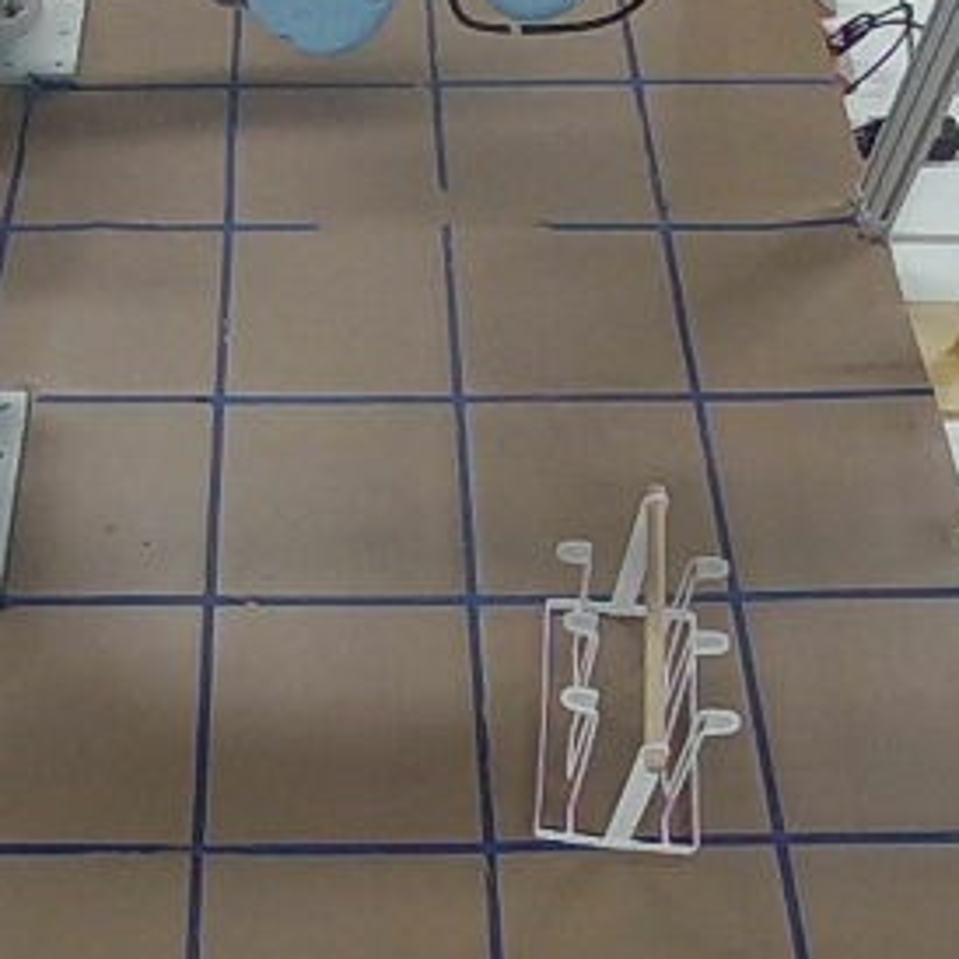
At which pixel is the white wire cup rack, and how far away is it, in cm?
(621, 691), 112.4 cm
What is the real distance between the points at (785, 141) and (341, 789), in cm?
96.0
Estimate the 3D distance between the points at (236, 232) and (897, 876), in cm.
93.5
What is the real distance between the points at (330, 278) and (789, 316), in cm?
48.4
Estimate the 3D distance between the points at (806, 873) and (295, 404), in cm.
65.2
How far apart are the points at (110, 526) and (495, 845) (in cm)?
47.2
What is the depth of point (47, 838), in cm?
106.8
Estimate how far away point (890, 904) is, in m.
1.031
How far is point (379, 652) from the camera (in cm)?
115.4
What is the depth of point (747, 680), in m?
1.138
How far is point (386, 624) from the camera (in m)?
1.170
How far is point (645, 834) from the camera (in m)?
1.062
